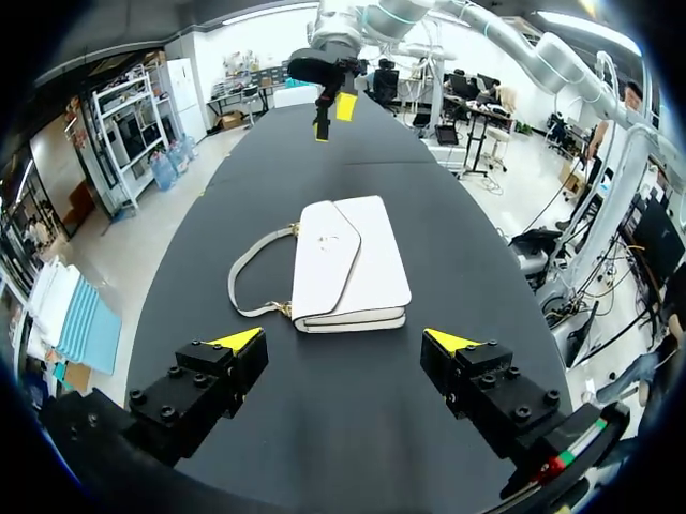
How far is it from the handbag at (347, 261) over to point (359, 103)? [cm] 133.4 cm
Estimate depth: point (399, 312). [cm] 24.1 cm
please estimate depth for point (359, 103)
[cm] 119.3 cm
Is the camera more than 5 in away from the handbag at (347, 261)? yes
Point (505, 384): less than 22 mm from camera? no
